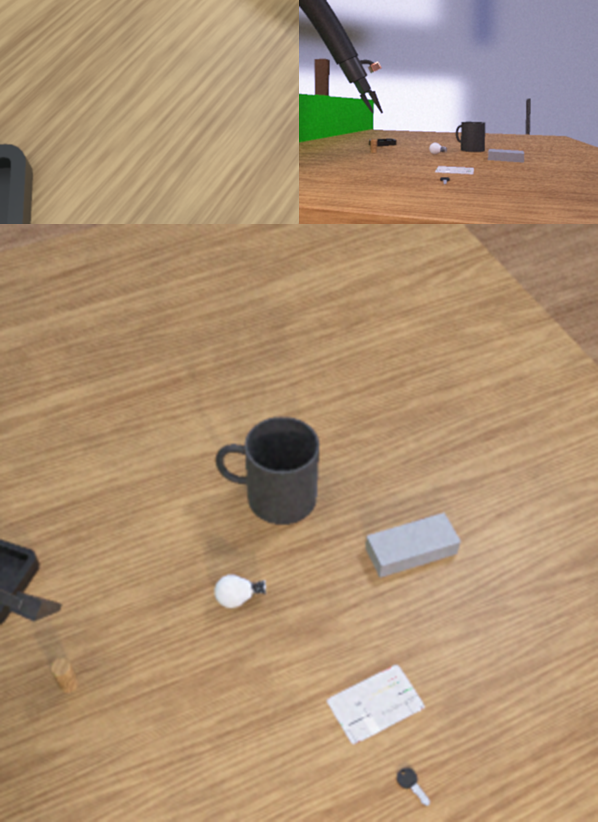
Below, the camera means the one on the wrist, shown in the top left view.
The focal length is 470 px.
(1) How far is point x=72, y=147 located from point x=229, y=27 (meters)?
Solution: 0.132
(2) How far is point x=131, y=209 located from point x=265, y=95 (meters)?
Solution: 0.109
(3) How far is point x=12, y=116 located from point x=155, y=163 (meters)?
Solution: 0.091
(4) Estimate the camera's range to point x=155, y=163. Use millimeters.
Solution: 275
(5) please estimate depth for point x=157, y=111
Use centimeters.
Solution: 28.9
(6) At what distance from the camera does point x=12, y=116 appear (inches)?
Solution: 11.2
